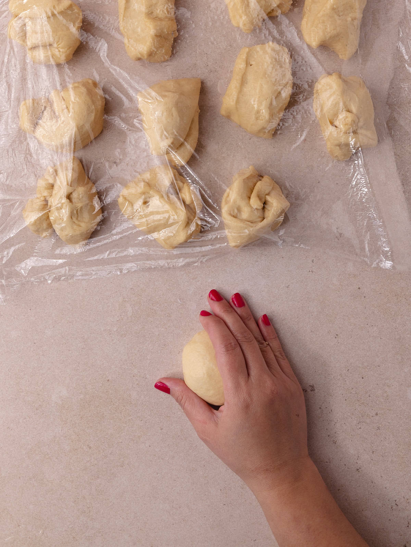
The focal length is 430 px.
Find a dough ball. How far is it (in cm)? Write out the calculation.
Location: (345, 115)
Edge pixels: (334, 73), (353, 152)
Apparent span = sqrt((353 - 334)^2 + (152 - 73)^2) = 81 px
True span ≈ 6.8 cm
Distance = focal length * true span / apparent span = 430 * 6.8 / 81 = 36.1 cm
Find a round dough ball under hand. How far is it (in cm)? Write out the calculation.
Location: (202, 369)
Edge pixels: (193, 336), (212, 404)
Apparent span = sqrt((212 - 193)^2 + (404 - 336)^2) = 71 px
True span ≈ 6.5 cm
Distance = focal length * true span / apparent span = 430 * 6.5 / 71 = 39.4 cm
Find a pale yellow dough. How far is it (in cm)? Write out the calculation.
Location: (259, 89)
Edge pixels: (249, 132), (271, 41)
Apparent span = sqrt((271 - 249)^2 + (132 - 41)^2) = 94 px
True span ≈ 7.9 cm
Distance = focal length * true span / apparent span = 430 * 7.9 / 94 = 36.1 cm
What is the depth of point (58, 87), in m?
0.377
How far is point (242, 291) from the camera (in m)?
0.409
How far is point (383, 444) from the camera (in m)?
0.402
